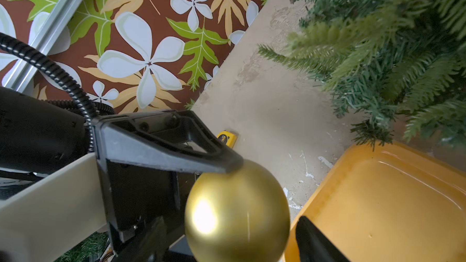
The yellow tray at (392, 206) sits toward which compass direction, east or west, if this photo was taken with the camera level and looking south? west
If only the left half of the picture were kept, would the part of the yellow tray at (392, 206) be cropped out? yes
